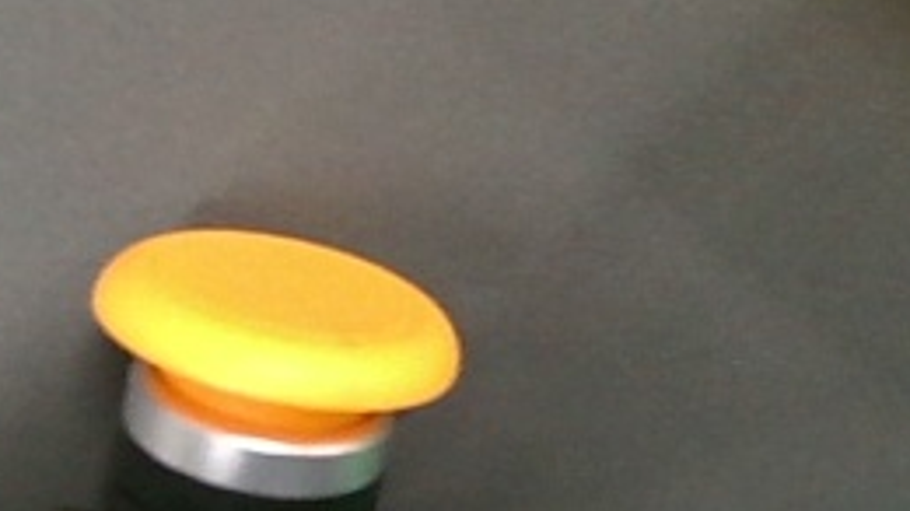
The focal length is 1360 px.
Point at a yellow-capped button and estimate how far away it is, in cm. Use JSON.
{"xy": [271, 334], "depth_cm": 13.4}
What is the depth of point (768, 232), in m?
0.167
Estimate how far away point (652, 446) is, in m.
0.173
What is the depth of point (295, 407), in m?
0.135
